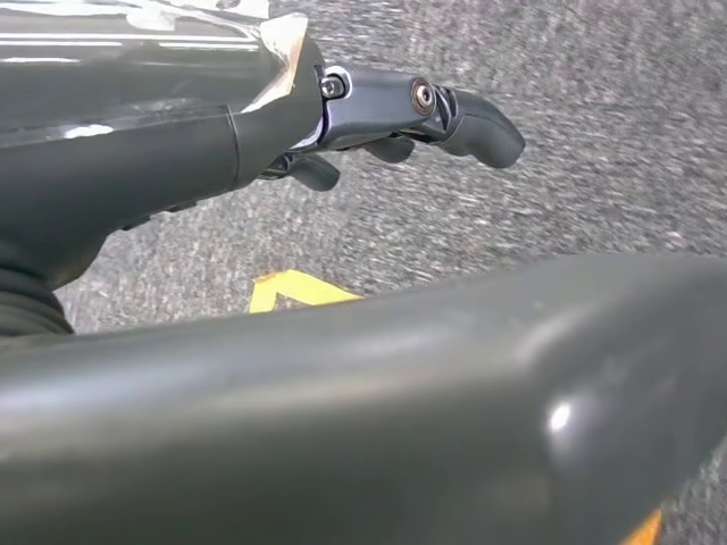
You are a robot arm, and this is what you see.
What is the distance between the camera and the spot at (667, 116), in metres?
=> 0.463 m
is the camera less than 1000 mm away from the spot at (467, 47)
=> yes
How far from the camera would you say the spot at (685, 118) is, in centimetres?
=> 45.7 cm
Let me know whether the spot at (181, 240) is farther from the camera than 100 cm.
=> no
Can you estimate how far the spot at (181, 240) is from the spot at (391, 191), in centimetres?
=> 31.6 cm
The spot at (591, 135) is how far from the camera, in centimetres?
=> 48.9 cm
